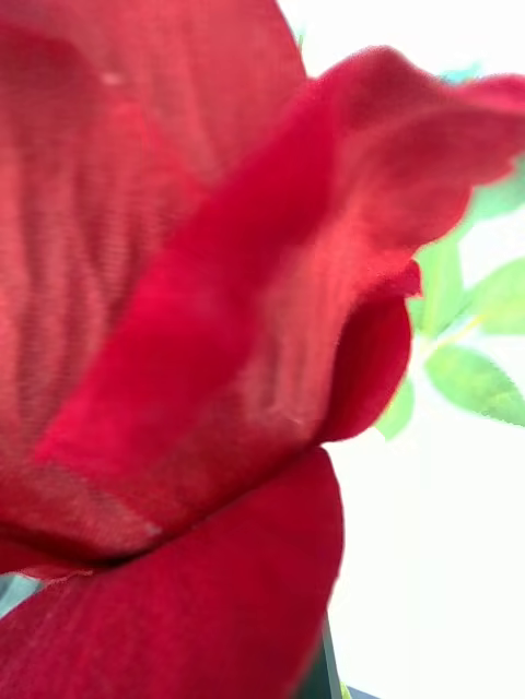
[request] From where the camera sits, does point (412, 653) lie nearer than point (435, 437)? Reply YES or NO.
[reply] NO
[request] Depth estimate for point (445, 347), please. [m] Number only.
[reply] 0.227
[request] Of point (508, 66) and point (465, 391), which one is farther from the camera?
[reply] point (465, 391)
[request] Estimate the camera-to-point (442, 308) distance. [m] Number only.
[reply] 0.223
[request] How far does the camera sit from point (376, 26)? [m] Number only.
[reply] 0.199
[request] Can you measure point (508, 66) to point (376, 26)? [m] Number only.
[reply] 0.062
